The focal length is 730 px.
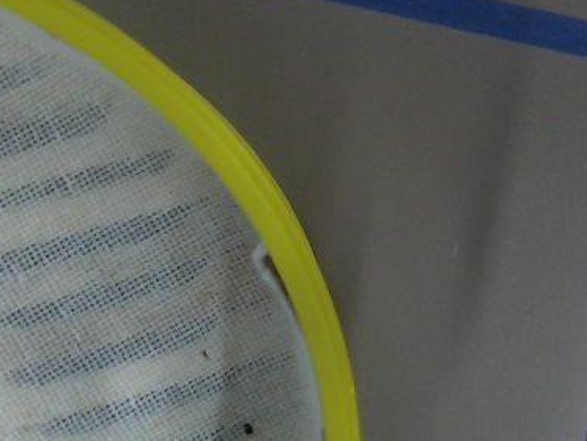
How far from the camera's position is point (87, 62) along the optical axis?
178mm

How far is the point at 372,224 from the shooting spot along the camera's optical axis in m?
0.198

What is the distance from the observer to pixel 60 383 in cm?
18.8

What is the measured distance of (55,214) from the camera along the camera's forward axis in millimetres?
185

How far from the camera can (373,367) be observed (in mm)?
201

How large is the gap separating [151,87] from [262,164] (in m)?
0.034

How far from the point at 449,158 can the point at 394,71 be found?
2.8 centimetres

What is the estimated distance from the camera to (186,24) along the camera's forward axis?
194 mm

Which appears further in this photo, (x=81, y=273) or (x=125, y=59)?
(x=81, y=273)

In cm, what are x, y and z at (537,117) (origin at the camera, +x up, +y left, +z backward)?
(2.8, -6.7, -19.6)

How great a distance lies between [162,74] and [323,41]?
2.04 inches

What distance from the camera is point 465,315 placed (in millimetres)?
200

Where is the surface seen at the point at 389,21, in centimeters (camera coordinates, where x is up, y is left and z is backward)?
(5.3, -2.6, -19.4)

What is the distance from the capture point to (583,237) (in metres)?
0.199

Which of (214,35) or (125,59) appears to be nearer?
(125,59)

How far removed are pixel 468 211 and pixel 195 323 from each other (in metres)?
0.079

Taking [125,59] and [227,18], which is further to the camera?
[227,18]

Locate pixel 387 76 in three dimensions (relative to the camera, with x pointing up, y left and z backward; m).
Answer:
(0.039, -0.025, -0.195)

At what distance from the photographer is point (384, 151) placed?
19.7 centimetres

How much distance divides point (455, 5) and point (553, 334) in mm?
95
